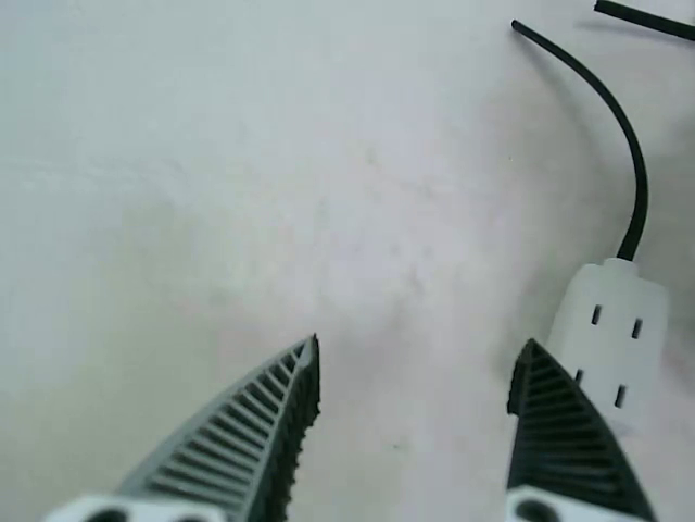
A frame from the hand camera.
Q1. In this picture, how far from the camera is the point at x=239, y=231? No need to be exact.
A1. 205 millimetres

Q2. Quick one: depth of the point at x=503, y=57? No need to be exact.
A2. 215 millimetres

Q3. How far is the point at x=657, y=289 from the point at x=545, y=324? No need to be exact.
A3. 35 millimetres

Q4. I'd like the distance from the camera to the point at x=397, y=473. No need to be exact.
A4. 160 millimetres

